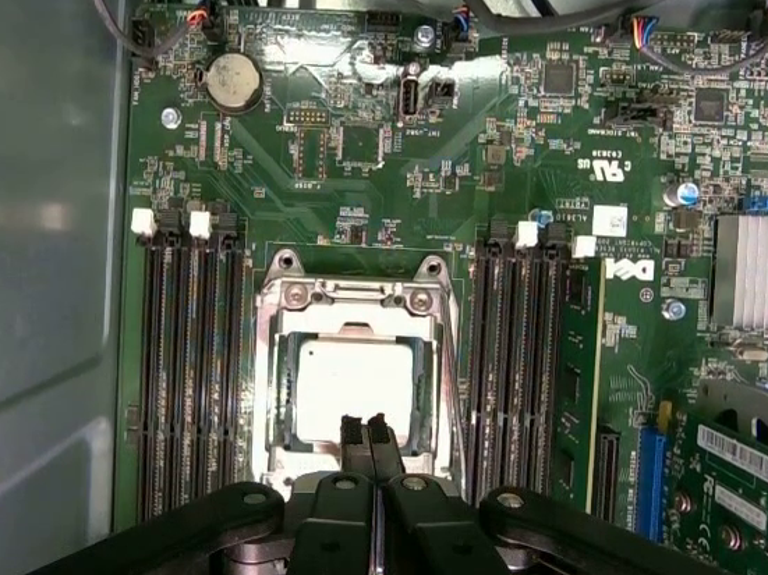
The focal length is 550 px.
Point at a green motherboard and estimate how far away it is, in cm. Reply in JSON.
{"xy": [524, 192], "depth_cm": 21.2}
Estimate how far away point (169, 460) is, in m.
0.212
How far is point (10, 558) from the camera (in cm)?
15.5
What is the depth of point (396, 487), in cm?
11.4
